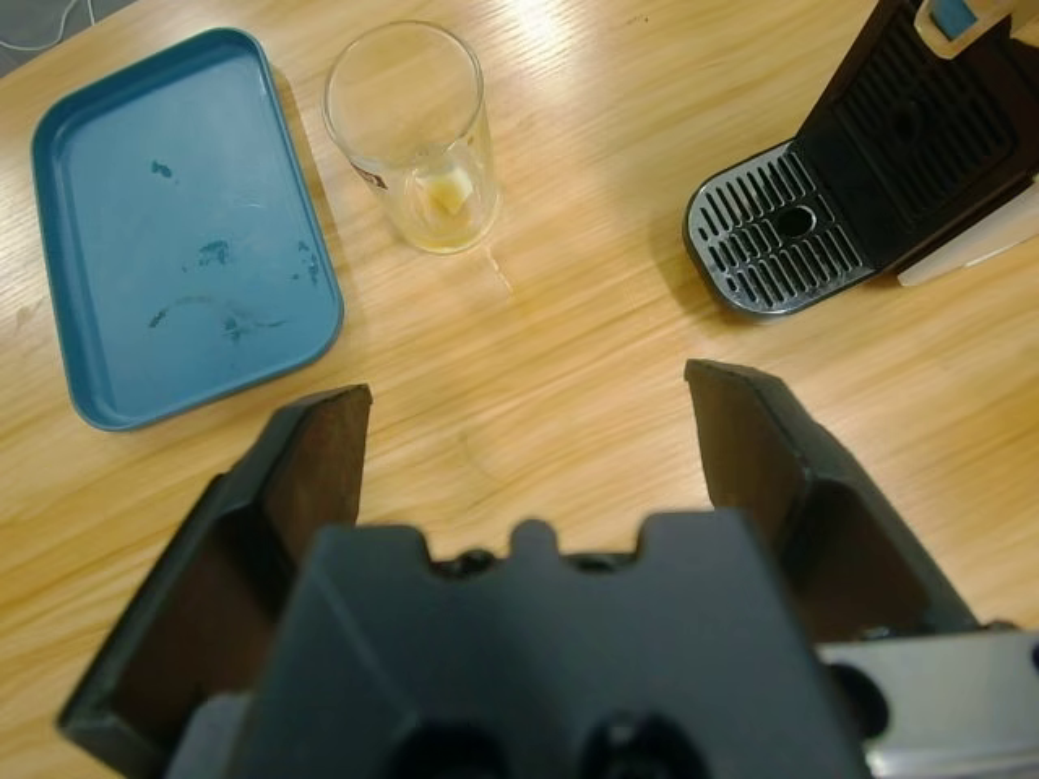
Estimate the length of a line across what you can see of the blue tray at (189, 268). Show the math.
Physical span ≈ 16.6 cm
Edge pixels: (48, 268), (303, 187)
Span in the image = √((303 - 48)² + (268 - 187)²) = 268 px
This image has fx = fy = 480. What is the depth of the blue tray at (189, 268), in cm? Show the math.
Distance from the camera = focal length · physical span / span in the image = 480 · 16.6 / 268 = 29.7 cm
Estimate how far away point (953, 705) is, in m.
0.04
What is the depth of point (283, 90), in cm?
30.4
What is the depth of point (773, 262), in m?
0.24
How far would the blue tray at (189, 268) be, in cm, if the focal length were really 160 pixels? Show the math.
Distance from the camera = focal length · physical span / span in the image = 160 · 16.6 / 268 = 9.9 cm
